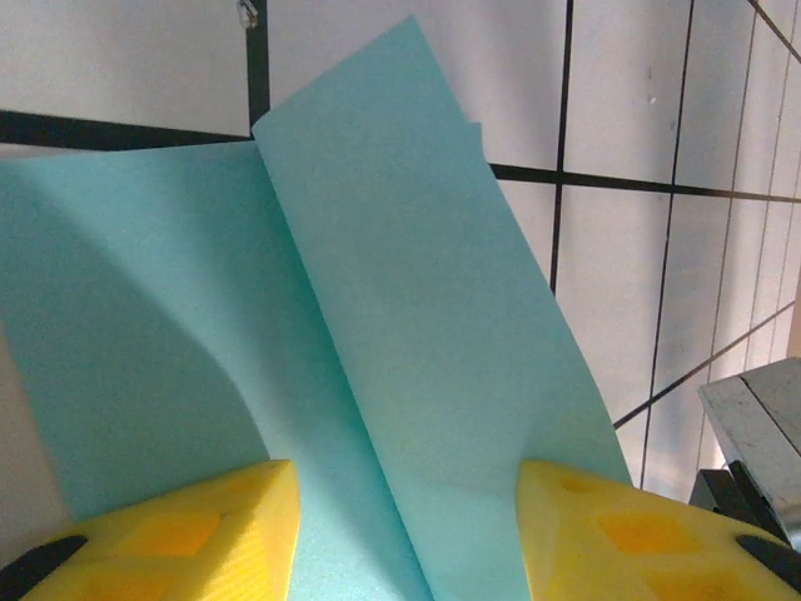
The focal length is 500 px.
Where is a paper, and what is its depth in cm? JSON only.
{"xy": [413, 314], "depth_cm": 8.7}
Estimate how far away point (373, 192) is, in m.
0.082
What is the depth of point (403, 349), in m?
0.090
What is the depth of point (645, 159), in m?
0.193
